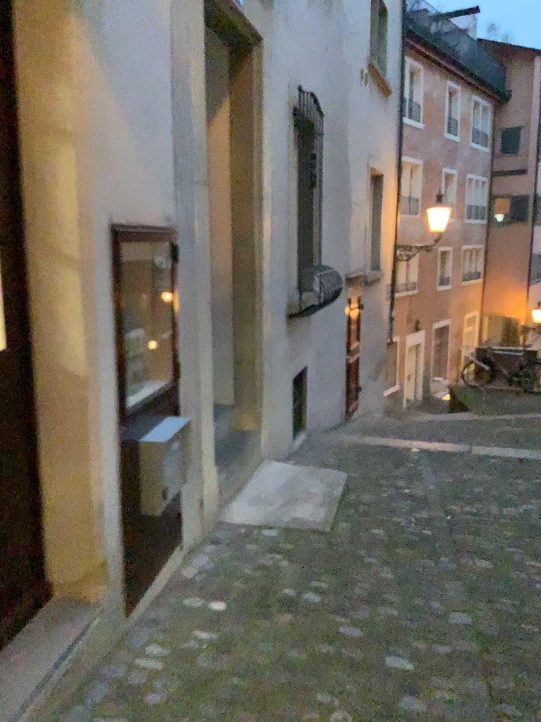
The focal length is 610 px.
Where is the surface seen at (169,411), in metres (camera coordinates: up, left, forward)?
(-0.26, 0.44, 2.68)

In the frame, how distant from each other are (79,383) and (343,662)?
4.50 ft

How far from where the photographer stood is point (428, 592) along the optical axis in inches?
111

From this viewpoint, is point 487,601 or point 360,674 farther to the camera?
point 487,601

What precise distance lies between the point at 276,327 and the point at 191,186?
6.82ft

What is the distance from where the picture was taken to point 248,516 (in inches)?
140

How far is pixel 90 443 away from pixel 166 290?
0.95 metres

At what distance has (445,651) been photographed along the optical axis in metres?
2.32

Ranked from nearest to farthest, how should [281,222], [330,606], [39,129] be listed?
[39,129] < [330,606] < [281,222]

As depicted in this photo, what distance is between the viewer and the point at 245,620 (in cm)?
246

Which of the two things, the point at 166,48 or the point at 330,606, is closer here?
the point at 166,48

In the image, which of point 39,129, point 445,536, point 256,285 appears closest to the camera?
point 39,129

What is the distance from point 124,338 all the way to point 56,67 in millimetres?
1010

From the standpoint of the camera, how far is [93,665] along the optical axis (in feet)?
6.72

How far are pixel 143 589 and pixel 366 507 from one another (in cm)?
183

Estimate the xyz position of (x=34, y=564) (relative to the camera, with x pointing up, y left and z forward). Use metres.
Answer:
(-0.72, 0.81, 2.08)

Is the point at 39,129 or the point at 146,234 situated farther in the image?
the point at 146,234

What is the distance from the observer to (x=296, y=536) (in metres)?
3.36

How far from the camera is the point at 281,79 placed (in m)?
4.63

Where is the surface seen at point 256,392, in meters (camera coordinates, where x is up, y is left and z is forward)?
(-0.30, 0.10, 4.74)

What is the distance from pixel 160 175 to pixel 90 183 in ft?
2.00

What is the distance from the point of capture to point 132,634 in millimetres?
2305

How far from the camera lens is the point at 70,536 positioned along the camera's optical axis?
2.12m
